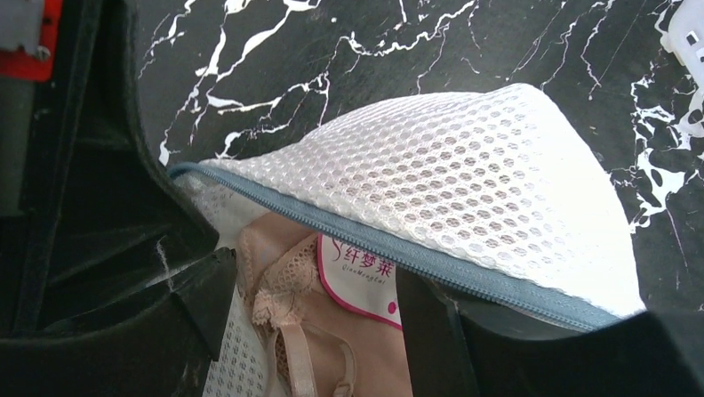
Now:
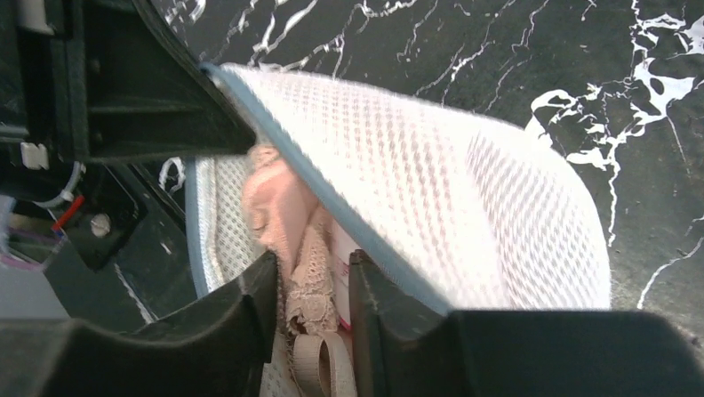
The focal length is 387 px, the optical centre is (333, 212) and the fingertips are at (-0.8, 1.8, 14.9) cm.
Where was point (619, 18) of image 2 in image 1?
[620, 103]
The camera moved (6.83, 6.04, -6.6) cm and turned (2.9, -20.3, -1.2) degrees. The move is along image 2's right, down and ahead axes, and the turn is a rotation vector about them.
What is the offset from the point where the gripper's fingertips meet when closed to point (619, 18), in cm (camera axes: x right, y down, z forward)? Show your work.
Match in image 1: (620, 103)
Lens distortion: small
With the camera's turn undone = (620, 103) rotated by (-2.9, 20.3, 1.2) degrees = (920, 89)
Shift in x = 920 - 619 = 301 px
Pixels from centre = 920 - 333 = 587 px
Depth = (focal length × move right - pixels from centre × move ahead) / shift = (387 × 6.83 - 587 × (-6.6)) / 301 = (2643.21 - (-3874.2)) / 301 = 6517.41 / 301 = 21.7 cm
Right of the camera ≈ 16.3 cm
Down from the camera ≈ -11.1 cm
Offset = (right, down, depth) - fingertips = (16.3, -11.1, 21.7) - (-0.8, 1.8, 14.9) = (17.1, -12.9, 6.8) cm
Between the fingers? no
